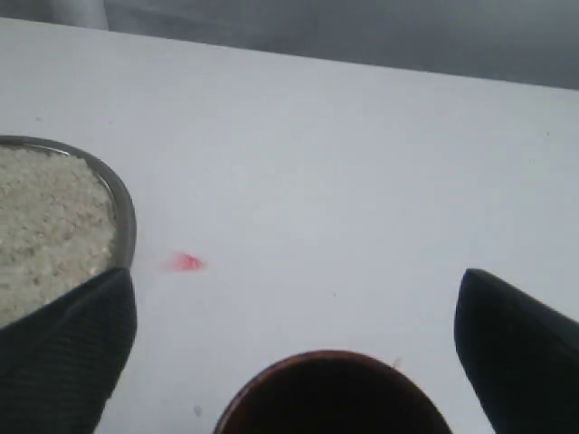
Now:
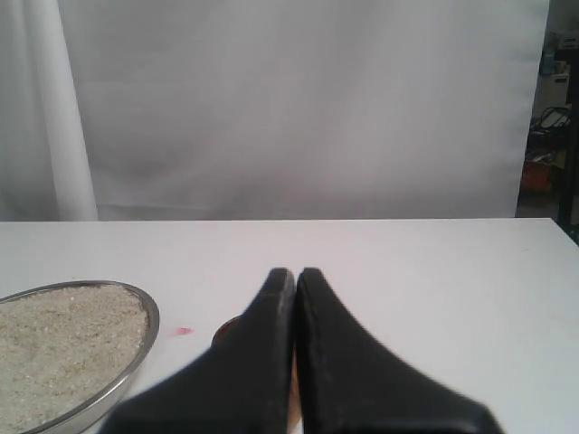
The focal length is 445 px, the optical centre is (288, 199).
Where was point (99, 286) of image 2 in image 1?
[48, 152]
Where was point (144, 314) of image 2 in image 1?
[111, 231]
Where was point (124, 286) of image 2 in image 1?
[89, 161]
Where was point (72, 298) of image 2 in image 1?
[1, 170]
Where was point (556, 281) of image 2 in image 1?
out of view
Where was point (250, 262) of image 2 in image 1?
[320, 136]
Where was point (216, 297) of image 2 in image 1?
[257, 197]
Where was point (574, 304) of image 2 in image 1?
out of view
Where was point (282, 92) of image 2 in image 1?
out of view
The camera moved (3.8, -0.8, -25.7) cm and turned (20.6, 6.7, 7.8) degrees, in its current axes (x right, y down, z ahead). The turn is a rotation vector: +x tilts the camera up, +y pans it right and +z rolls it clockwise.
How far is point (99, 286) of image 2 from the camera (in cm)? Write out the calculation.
In image 1: (48, 152)
Lens distortion: small
Without the rotation = (48, 152) rotated by (-20.6, -6.7, -7.8) degrees = (-30, 359)
Parallax in x = -30 − 99 = -129 px
Pixels from centre = -30 − 288 = -318 px
Depth = (focal length × move right − pixels from centre × move ahead) ÷ parallax = (445 × 3.8 − (-318) × (-25.7)) ÷ (-129) = (1691 − 8172.6) ÷ (-129) = -6481.6 ÷ (-129) = 50.2 cm
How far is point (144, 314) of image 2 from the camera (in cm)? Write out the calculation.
In image 1: (111, 231)
Lens distortion: small
Without the rotation = (111, 231) rotated by (-20.6, -6.7, -7.8) degrees = (42, 444)
Parallax in y = 444 − 314 = 130 px
Pixels from centre = 444 − 199 = 245 px
Depth = (focal length × move down − pixels from centre × move ahead) ÷ parallax = (445 × (-0.8) − 245 × (-25.7)) ÷ 130 = (-356 − (-6296.5)) ÷ 130 = 5940.5 ÷ 130 = 45.7 cm
